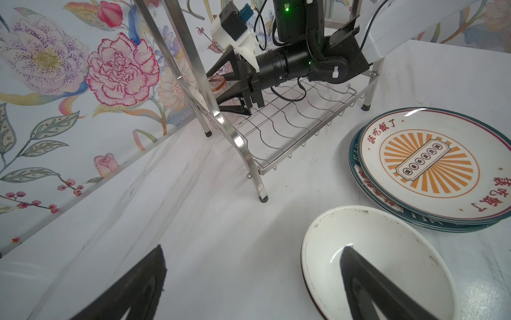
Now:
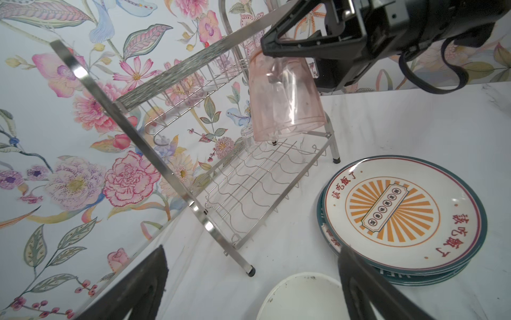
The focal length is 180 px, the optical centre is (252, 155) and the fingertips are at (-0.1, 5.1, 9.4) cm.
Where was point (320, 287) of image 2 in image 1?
[370, 221]
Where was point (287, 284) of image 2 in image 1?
[334, 213]
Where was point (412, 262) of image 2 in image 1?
[445, 211]
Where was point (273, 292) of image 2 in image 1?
[319, 218]
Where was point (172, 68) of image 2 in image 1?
out of view
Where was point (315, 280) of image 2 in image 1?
[367, 214]
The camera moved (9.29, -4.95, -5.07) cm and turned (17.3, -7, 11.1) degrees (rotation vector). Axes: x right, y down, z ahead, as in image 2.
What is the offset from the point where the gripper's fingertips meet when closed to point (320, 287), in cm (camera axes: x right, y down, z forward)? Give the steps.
In image 1: (370, 221)
Lens distortion: small
With the camera's turn undone = (370, 221) rotated by (-17.3, 7, -11.1) degrees = (449, 269)
Shift in x = 449 − 320 = 129 px
Pixels from centre = 449 − 252 = 197 px
Depth = (focal length × move right − pixels from centre × move ahead) / shift = (180 × 9.29 − 197 × (-5.07)) / 129 = (1672.2 − (-998.79)) / 129 = 2670.99 / 129 = 20.7 cm
Right of the camera ≈ 7.8 cm
Down from the camera ≈ 14.3 cm
Offset = (right, down, depth) − fingertips = (7.8, 14.3, 20.7) − (-0.1, 5.1, 9.4) = (7.9, 9.2, 11.3) cm
Between the fingers? no
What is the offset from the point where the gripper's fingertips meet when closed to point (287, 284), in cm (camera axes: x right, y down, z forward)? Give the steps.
In image 1: (334, 213)
Lens distortion: small
With the camera's turn undone = (334, 213) rotated by (-17.3, 7, -11.1) degrees = (396, 264)
Shift in x = 396 − 287 = 109 px
Pixels from centre = 396 − 252 = 144 px
Depth = (focal length × move right − pixels from centre × move ahead) / shift = (180 × 9.29 − 144 × (-5.07)) / 109 = (1672.2 − (-730.08)) / 109 = 2402.28 / 109 = 22.0 cm
Right of the camera ≈ 4.2 cm
Down from the camera ≈ 14.7 cm
Offset = (right, down, depth) − fingertips = (4.2, 14.7, 22.0) − (-0.1, 5.1, 9.4) = (4.3, 9.6, 12.6) cm
Between the fingers? no
